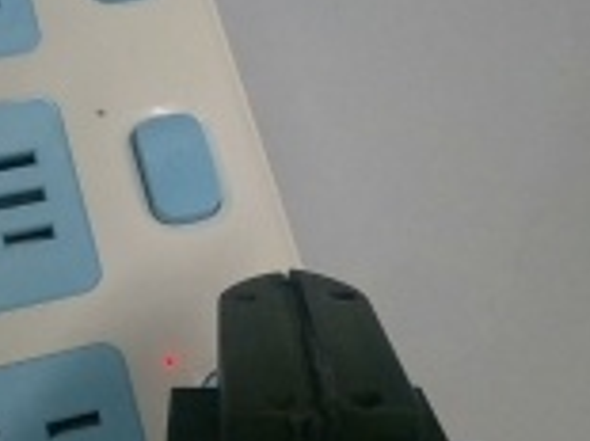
**Question:** i need the depth for the small red light @ 173,359
**Answer:** 0.123 meters

**Question:** What's the camera depth reading for the surface at 485,252?
**Answer:** 0.177 meters

**Question:** Which is the closer of the two, the surface at 196,191 or the surface at 584,195?
**Answer:** The surface at 196,191

**Question:** distance camera the surface at 165,283
**Answer:** 0.127 meters

**Question:** How far is the surface at 165,283 to the small red light @ 173,359?
**Answer:** 0.012 meters

